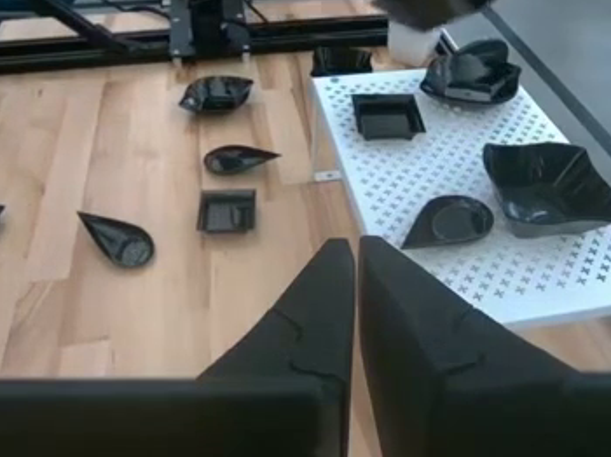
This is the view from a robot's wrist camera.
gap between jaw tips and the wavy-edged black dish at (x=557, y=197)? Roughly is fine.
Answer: 0.37 m
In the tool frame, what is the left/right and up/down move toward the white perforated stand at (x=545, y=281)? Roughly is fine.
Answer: 0.16 m right; 0.17 m down
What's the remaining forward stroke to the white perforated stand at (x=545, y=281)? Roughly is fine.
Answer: 0.26 m
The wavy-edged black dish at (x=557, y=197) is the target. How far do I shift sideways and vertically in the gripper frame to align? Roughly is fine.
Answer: 0.18 m right; 0.12 m down
